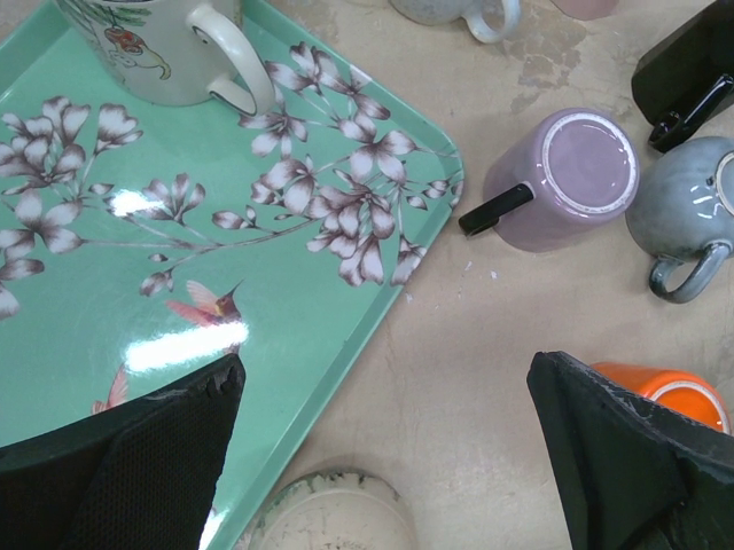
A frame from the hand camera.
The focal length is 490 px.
If motion from the mug located at (x=563, y=180)'s position to the handle located at (x=211, y=29)'s position continued one more equal step, would it end up to the right or left of the handle located at (x=211, y=29)? Left
After a horizontal mirror of the image, is the handle located at (x=211, y=29) found to the left or right of the mug located at (x=563, y=180)? Right
If paint floods the photo upward from the bottom, does the handle located at (x=211, y=29) stay clear of it longer than the mug located at (x=563, y=180)? Yes
